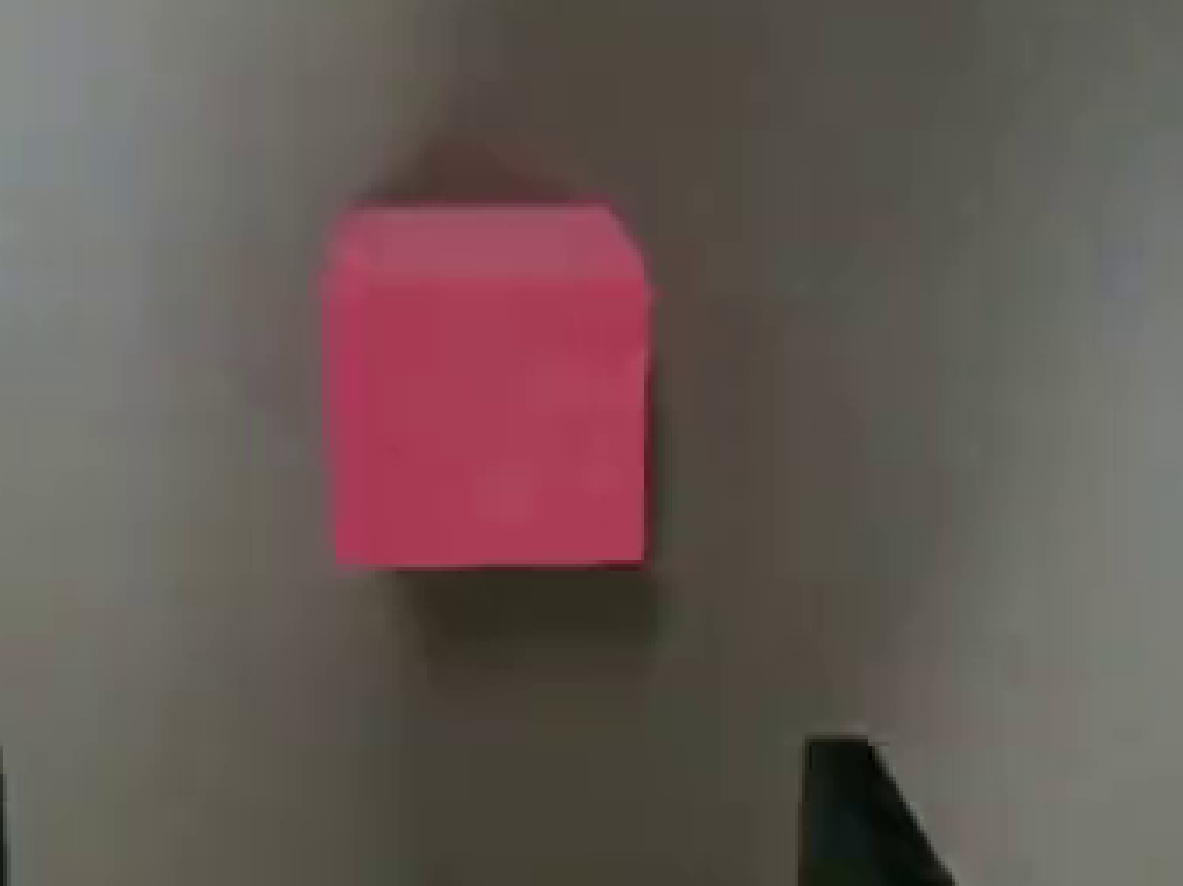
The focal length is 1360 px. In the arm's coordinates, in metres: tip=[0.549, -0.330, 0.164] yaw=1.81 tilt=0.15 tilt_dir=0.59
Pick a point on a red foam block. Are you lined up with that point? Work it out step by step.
Red foam block: pixel (484, 386)
Spot straight below the gripper: (418, 446)
Offset right in the image ≈ 0.013 m
Offset up in the image ≈ 0.011 m
Image right, in the arm's axes = (cos(yaw), sin(yaw)) = (cos(1.81), sin(1.81)) = (-0.237, 0.972)
Image up, in the arm's axes = (-sin(yaw), cos(yaw)) = (-0.972, -0.237)
Move = offset right * image right + offset up * image up = 0.013 * (-0.237, 0.972) + 0.011 * (-0.972, -0.237) = (-0.014, 0.010) m
Target = tip + move = (0.549, -0.330) + (-0.014, 0.010) = (0.535, -0.320) m
Length of the move = sqrt((-0.014)^2 + 0.010^2) = 0.017 m
Lined up (within 0.02 m)? 0.017 < 0.02, so yes
